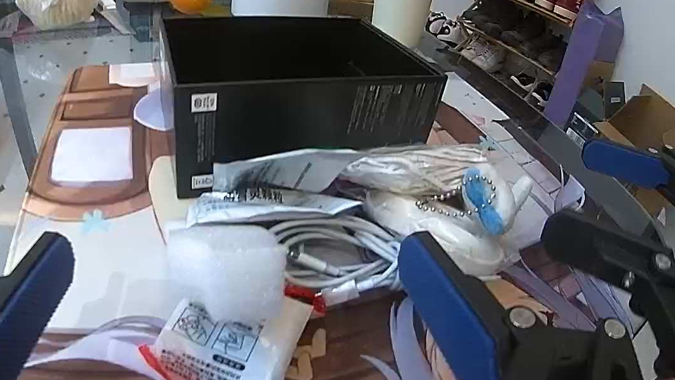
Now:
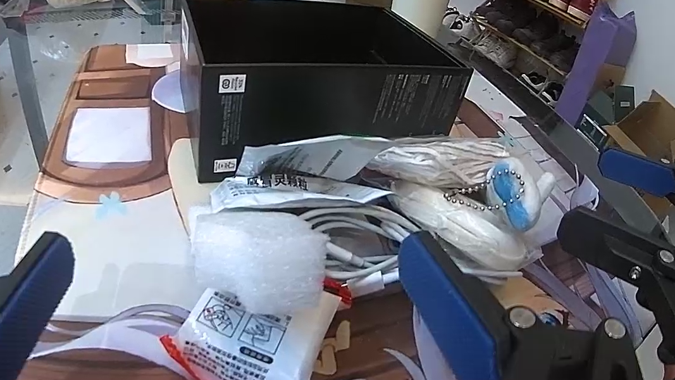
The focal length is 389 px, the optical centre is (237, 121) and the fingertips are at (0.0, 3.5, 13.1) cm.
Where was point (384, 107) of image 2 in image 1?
[358, 118]
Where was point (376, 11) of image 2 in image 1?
[353, 23]
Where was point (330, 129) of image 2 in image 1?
[303, 142]
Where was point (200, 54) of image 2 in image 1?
[173, 75]
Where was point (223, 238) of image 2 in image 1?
[191, 251]
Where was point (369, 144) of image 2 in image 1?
[339, 156]
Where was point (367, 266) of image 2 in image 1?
[342, 275]
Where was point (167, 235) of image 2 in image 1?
[147, 250]
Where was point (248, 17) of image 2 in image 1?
[222, 36]
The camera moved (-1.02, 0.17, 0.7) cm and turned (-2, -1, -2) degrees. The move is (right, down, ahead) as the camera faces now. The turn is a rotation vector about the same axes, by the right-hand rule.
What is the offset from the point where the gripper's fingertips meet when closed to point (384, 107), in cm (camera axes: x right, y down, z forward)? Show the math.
Match in image 1: (358, 118)
Lens distortion: too large to triangulate
Depth by eye: about 22.6 cm
Right of the camera: about 9.0 cm
Down from the camera: about -0.9 cm
From the fingertips = (right, down, depth) - fingertips = (9.0, -0.9, 22.6) - (0.0, 3.5, 13.1) = (9.0, -4.4, 9.5) cm
Between the fingers? no
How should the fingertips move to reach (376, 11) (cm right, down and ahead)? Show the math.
Match in image 1: (353, 23)
Lens distortion: too large to triangulate
Depth by eye: about 31.3 cm
Right of the camera: about 12.1 cm
Down from the camera: about -9.5 cm
From the fingertips = (right, down, depth) - fingertips = (12.1, -9.5, 31.3) - (0.0, 3.5, 13.1) = (12.1, -13.0, 18.2) cm
Between the fingers? no
